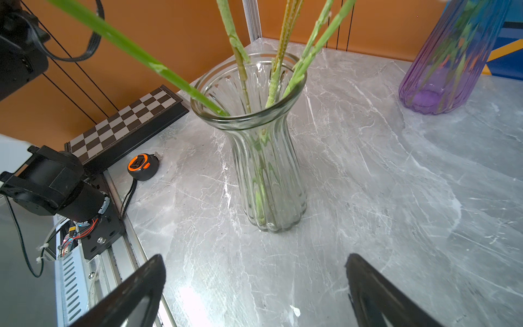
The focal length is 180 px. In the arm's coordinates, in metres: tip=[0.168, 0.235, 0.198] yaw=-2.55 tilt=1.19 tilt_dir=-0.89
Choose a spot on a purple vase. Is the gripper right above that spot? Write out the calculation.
Purple vase: pixel (447, 71)
Spot straight below the gripper: (285, 300)
Gap right in the image ≈ 0.316 m
Gap up in the image ≈ 0.284 m
Image right, in the arm's axes = (cos(yaw), sin(yaw)) = (cos(-2.55), sin(-2.55)) = (-0.830, -0.558)
Image up, in the arm's axes = (-sin(yaw), cos(yaw)) = (0.558, -0.830)
Move = gap right × image right + gap up × image up = 0.316 × (-0.830, -0.558) + 0.284 × (0.558, -0.830) = (-0.104, -0.412) m
Target = tip + move = (0.168, 0.235) + (-0.104, -0.412) = (0.064, -0.177) m
Distance to move = √((-0.104)² + (-0.412)²) = 0.425 m
Lined up (within 0.02 m)? 0.425 ≥ 0.02, so no
